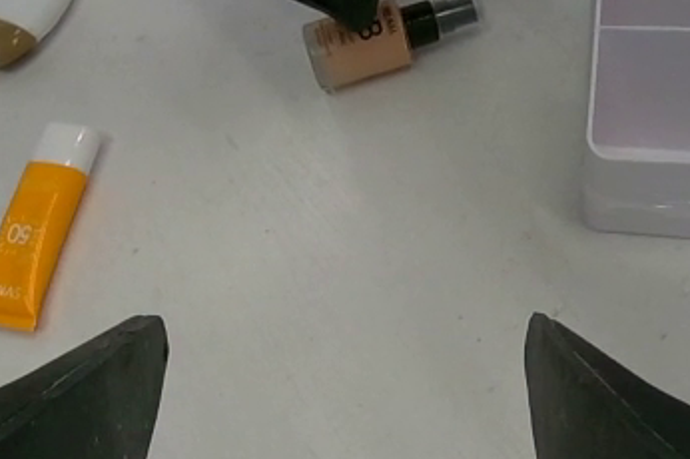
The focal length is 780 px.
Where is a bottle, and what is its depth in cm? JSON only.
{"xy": [347, 58], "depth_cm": 41.0}
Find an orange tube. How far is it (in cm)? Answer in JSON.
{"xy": [6, 298], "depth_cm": 39.8}
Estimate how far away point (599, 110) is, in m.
0.35
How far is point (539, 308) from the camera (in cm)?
36.3
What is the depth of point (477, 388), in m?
0.35
